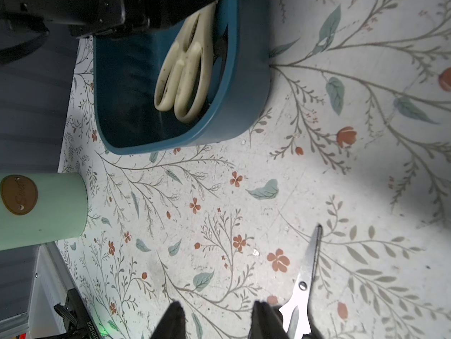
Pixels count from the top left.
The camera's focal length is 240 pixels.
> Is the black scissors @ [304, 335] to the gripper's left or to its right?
right
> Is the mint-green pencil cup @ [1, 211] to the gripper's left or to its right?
left
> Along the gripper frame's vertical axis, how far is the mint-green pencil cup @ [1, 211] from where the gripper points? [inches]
down by 3.4 inches
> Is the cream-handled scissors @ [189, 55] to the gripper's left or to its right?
left
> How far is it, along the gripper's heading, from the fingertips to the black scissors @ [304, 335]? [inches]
1.6 inches
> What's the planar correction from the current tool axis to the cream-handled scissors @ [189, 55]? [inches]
left by 1.2 inches, up by 3.3 inches
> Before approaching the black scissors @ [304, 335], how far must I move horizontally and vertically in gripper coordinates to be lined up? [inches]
right by 2.2 inches, down by 3.0 inches
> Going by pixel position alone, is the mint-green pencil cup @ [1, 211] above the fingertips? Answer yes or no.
yes
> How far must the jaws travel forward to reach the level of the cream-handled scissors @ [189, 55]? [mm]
171 millimeters
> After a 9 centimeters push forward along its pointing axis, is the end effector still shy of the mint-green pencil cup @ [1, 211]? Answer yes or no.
yes
